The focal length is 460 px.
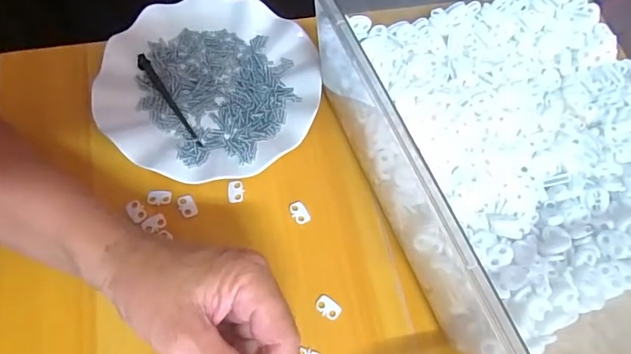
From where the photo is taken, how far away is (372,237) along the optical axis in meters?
0.375

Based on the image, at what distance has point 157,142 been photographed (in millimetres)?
372

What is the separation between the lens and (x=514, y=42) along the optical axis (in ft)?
1.373

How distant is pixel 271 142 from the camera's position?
0.376 metres

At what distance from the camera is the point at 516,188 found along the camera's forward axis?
1.197ft

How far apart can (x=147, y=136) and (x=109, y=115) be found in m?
0.034

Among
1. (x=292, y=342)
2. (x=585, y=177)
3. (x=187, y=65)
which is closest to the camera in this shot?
(x=292, y=342)

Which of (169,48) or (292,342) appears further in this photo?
(169,48)

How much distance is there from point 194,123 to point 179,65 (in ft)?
0.196

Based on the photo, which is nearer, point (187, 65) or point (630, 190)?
point (630, 190)

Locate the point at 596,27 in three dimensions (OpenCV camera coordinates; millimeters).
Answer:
(255, -136, 417)

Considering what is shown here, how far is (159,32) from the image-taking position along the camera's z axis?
1.347ft

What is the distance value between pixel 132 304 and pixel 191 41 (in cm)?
25.7

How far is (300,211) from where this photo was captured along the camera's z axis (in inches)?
14.55

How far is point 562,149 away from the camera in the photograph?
0.376m

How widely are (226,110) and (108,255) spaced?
0.573 feet

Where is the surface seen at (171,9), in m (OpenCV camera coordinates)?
(-0.131, -0.151, 0.414)

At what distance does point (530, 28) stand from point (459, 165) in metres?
0.167

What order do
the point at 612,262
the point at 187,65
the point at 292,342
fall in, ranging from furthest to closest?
the point at 187,65 > the point at 612,262 > the point at 292,342

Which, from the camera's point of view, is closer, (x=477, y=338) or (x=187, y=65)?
(x=477, y=338)

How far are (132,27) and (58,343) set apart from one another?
261 mm

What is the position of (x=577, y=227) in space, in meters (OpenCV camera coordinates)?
(0.200, 0.039, 0.349)

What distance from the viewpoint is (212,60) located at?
419mm
